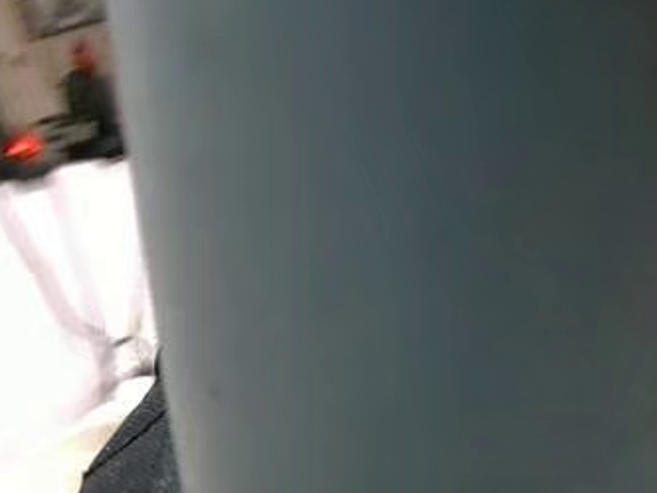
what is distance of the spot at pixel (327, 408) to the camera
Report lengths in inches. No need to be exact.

2 in

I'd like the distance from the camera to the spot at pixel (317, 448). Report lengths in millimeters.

54 mm

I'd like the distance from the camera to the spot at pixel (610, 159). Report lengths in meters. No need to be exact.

0.04 m

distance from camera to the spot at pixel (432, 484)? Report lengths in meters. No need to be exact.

0.05 m

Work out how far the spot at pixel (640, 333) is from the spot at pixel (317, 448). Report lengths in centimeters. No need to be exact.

2 cm

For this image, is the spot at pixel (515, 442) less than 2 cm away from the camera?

no

